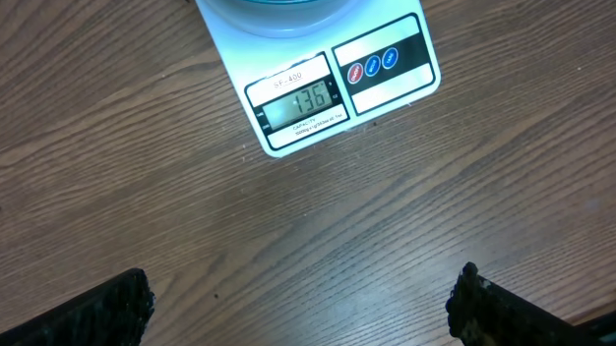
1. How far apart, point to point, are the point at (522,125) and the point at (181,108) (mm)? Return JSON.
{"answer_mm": 293}
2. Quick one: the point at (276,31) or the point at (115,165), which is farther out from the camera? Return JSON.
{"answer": "point at (115,165)"}
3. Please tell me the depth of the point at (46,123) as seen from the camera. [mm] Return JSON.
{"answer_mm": 273}
